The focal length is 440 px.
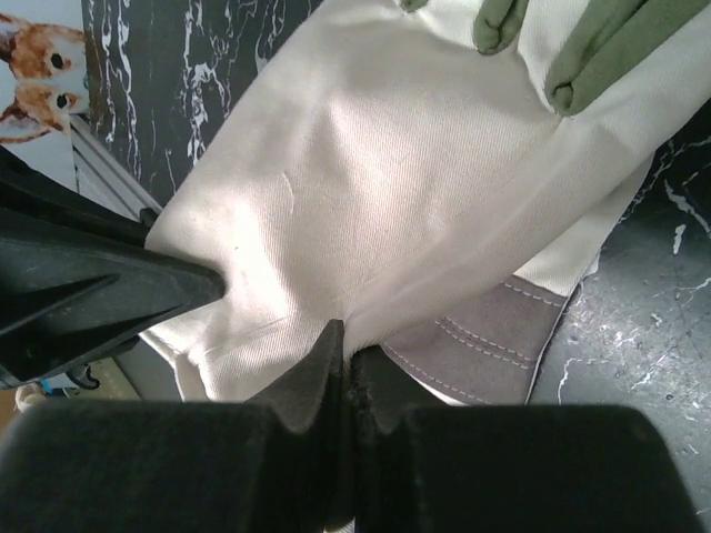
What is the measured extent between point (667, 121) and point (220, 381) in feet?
0.55

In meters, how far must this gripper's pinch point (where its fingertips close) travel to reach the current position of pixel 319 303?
0.01

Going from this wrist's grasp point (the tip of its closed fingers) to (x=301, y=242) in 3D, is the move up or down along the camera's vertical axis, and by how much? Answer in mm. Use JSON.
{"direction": "up", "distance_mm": 30}

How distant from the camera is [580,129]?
127 millimetres

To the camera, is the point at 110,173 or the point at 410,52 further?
the point at 110,173

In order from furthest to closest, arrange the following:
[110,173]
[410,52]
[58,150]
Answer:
[58,150] → [110,173] → [410,52]

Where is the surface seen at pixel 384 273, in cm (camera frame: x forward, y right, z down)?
(14.6, 1.0, 0.1)

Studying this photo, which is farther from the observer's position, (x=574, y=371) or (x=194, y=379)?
(x=574, y=371)

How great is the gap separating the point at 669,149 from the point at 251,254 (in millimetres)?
153

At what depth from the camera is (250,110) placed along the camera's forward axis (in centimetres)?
15.5

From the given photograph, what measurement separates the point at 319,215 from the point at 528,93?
7.7 cm

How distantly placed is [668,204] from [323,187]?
125 millimetres

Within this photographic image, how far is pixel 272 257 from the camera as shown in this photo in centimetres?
15.2

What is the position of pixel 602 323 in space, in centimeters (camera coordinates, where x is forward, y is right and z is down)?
(18.3, 10.4, 2.2)

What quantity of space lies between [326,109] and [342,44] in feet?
0.09

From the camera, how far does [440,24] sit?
15.0cm

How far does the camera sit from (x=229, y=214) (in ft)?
0.51

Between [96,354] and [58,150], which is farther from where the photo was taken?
[58,150]

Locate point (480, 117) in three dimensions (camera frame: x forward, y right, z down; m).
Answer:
(0.134, 0.038, -0.048)

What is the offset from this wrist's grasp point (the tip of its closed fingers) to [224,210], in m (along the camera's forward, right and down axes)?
(0.006, -0.044, -0.041)

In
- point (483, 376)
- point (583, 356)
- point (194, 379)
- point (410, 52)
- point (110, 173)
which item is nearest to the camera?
point (410, 52)

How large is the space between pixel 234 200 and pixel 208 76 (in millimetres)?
226

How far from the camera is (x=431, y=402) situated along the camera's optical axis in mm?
76

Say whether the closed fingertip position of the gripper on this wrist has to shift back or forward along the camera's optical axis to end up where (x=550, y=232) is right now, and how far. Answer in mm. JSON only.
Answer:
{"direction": "back", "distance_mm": 20}

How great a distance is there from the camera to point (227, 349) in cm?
16.4

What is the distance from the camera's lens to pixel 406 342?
24.4 cm

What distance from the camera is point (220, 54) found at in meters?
0.31
